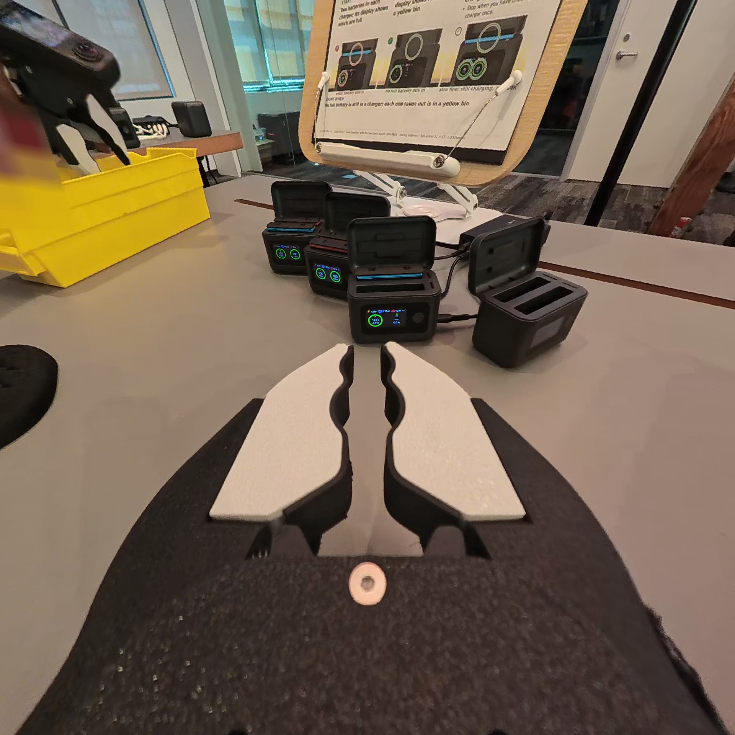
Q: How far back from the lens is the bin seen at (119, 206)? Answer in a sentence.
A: Measured from the camera, the bin seen at (119, 206) is 41.2 cm away.
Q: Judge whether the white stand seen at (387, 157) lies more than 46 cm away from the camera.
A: no
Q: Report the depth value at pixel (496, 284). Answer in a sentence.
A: The estimated depth of pixel (496, 284) from the camera is 26.0 cm.
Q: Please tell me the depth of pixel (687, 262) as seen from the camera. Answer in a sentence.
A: From the lens, pixel (687, 262) is about 36.6 cm away.
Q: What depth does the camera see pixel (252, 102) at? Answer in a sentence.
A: The distance between the camera and pixel (252, 102) comes out to 384.6 cm.
